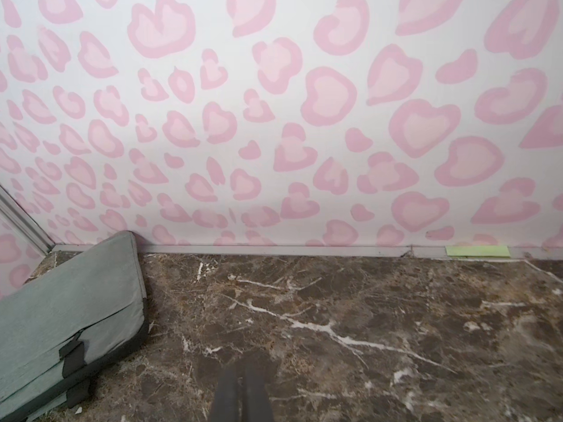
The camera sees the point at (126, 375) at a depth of 17.3 in.
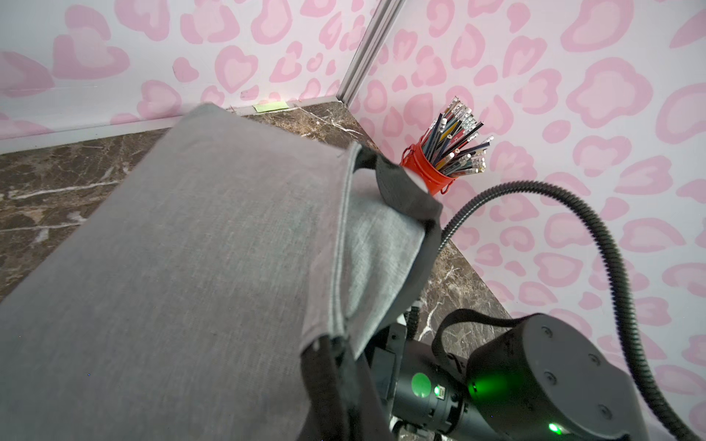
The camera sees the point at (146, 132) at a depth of 13.4 in.
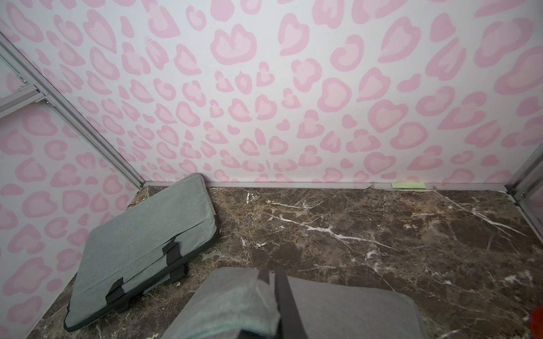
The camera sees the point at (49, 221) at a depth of 22.6 in.
